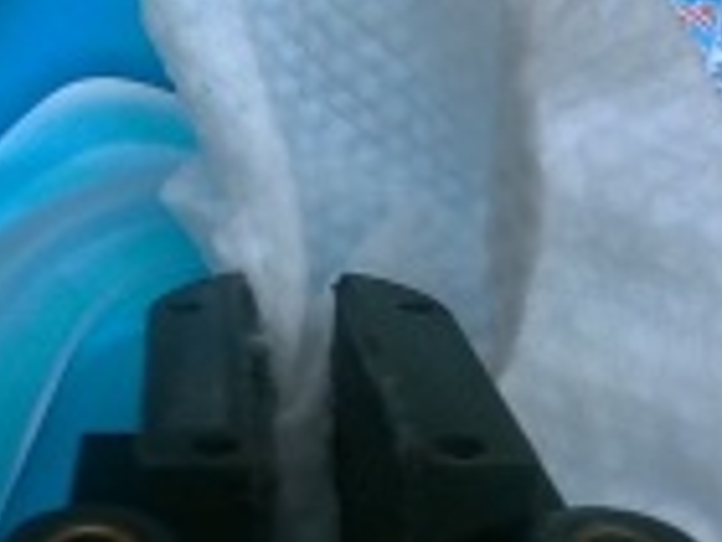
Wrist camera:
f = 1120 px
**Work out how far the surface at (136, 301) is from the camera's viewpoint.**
About 10.0 cm from the camera.

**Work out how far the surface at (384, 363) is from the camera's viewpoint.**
About 8.9 cm from the camera.

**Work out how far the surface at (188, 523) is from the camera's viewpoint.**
About 7.5 cm from the camera.

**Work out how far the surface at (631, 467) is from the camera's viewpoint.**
About 9.9 cm from the camera.

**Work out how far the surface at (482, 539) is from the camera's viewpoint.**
About 7.6 cm from the camera.

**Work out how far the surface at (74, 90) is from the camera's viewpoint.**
About 12.4 cm from the camera.

